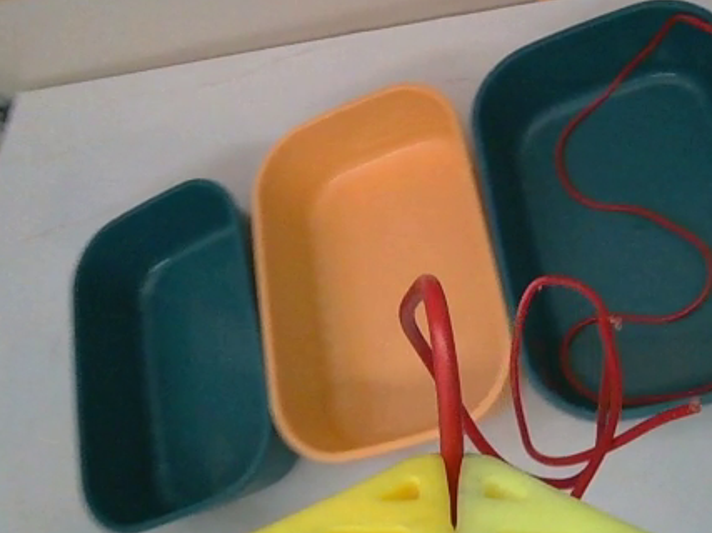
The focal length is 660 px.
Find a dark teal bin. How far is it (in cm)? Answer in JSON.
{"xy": [179, 440], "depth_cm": 51.3}
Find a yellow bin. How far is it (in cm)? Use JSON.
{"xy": [366, 199], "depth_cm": 51.4}
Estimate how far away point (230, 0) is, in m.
0.572
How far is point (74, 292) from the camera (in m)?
0.516
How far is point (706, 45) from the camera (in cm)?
40.1
